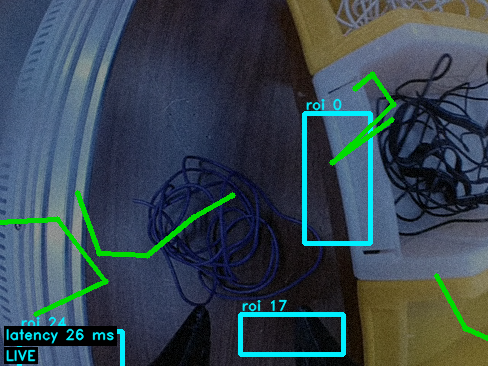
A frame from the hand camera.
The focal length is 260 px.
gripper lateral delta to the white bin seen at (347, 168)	right 0.050 m
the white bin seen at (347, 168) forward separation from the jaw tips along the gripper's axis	0.057 m
